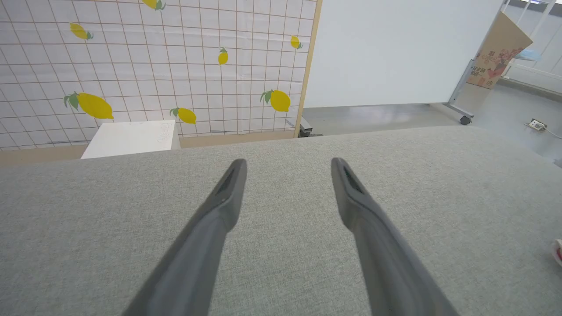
distance camera to the white box at 131,138 ... 63.0cm
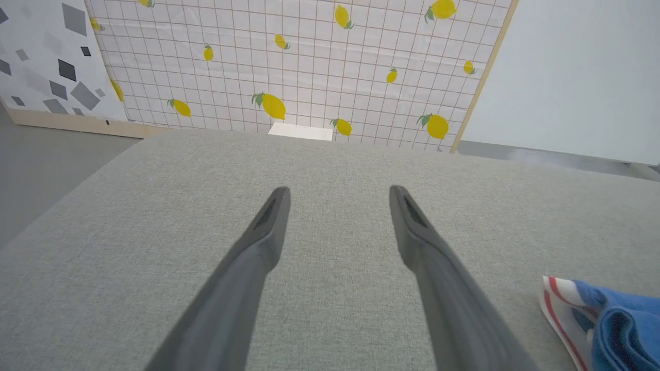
distance camera to the gridded lemon-print panel at 309,67 ... 80.8cm
